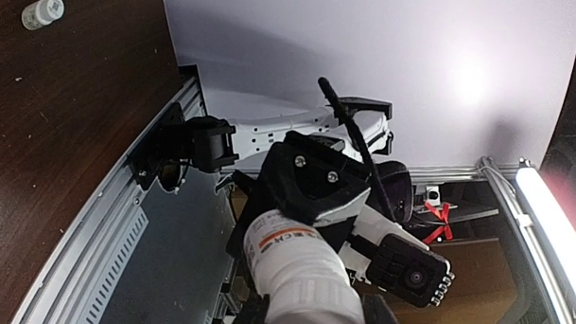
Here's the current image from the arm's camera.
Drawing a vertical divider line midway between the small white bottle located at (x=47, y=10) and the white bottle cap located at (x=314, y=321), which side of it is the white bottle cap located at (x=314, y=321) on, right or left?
right
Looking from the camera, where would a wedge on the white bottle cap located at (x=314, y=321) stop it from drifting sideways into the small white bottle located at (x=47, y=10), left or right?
left
